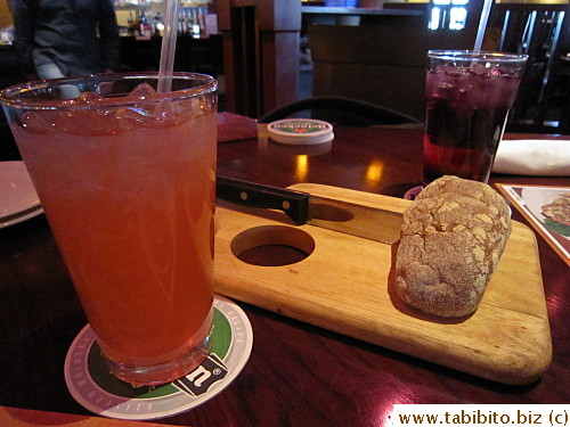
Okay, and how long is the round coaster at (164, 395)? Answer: about 4.2in
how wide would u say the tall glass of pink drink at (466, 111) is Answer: about 3.0in
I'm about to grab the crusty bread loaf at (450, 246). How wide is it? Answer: about 3.5in
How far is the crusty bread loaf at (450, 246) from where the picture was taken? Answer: about 13.1in
